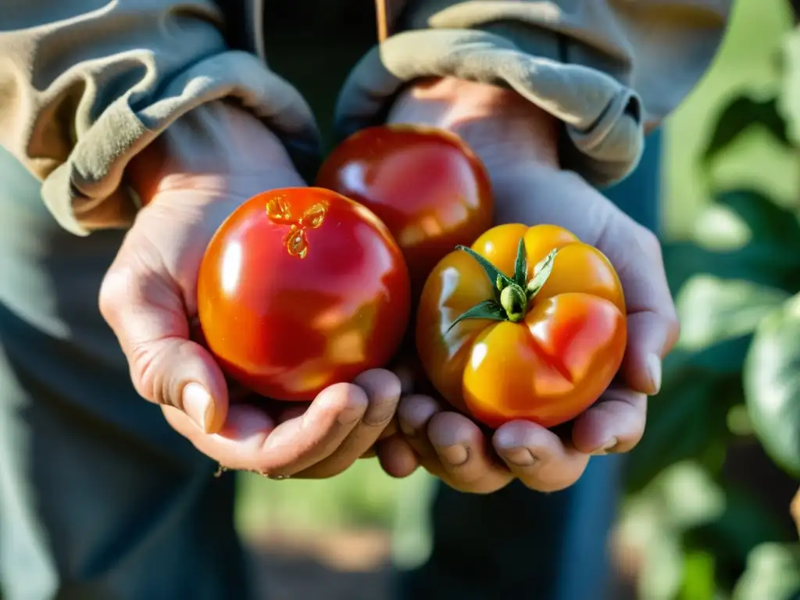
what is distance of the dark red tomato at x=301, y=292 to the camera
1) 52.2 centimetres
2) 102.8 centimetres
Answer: 1)
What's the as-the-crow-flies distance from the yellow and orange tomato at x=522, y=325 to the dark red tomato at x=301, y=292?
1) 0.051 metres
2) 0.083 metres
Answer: 2)
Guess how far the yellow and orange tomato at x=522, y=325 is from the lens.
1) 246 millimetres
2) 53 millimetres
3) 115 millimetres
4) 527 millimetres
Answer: 4)
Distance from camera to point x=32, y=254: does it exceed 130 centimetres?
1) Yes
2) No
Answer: 2)
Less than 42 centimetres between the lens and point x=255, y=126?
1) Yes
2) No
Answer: 2)
